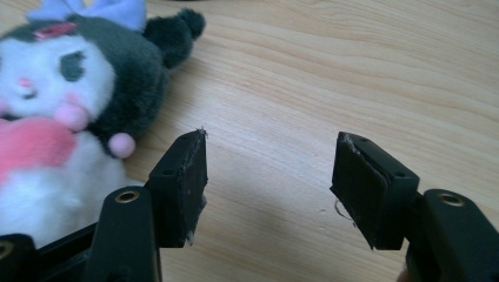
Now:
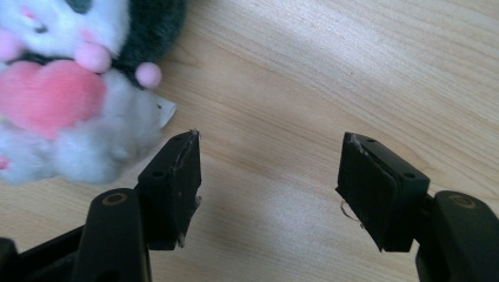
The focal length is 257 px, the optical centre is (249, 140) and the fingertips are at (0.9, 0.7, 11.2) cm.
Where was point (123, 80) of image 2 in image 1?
[95, 141]
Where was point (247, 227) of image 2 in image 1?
out of view
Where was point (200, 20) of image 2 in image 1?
[176, 115]
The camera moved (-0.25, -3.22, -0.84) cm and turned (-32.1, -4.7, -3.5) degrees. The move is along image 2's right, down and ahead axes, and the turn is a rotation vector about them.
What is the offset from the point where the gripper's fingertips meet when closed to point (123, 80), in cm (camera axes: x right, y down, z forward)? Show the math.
Same point in image 1: (95, 141)
Lens distortion: small
With the camera's turn undone = (95, 141) rotated by (32.1, 4.7, 3.5) degrees = (103, -27)
Shift in y = -27 - 80 = -107 px
Pixels from centre = -27 - 140 = -167 px
Depth = (focal length · move down - pixels from centre · move ahead) / shift = (257 · (-3.22) - (-167) · (-0.84)) / (-107) = (-827.54 - 140.28) / (-107) = -967.82 / (-107) = 9.0 cm
Right of the camera = (x - centre x) · depth / focal length = (123 - 249) · 9.0 / 257 = -4.4 cm
Down from the camera = (y - centre y) · depth / focal length = (80 - 140) · 9.0 / 257 = -2.1 cm
From the fingertips = (right, down, depth) - fingertips = (-4.4, -2.1, 9.0) - (0.9, 0.7, 11.2) = (-5.3, -2.8, -2.2) cm
Would the fingertips close on that exact spot? no
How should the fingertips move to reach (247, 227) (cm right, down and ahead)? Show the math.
Same point in image 1: out of view, so can't triangulate
Estimated depth ≈ 14.4 cm
Right of the camera = (x - centre x) · depth / focal length = (247 - 249) · 14.4 / 257 = -0.1 cm
Down from the camera = (y - centre y) · depth / focal length = (227 - 140) · 14.4 / 257 = 4.9 cm
From the fingertips = (right, down, depth) - fingertips = (-0.1, 4.9, 14.4) - (0.9, 0.7, 11.2) = (-1.0, 4.2, 3.2) cm
Would the fingertips close on that exact spot? no
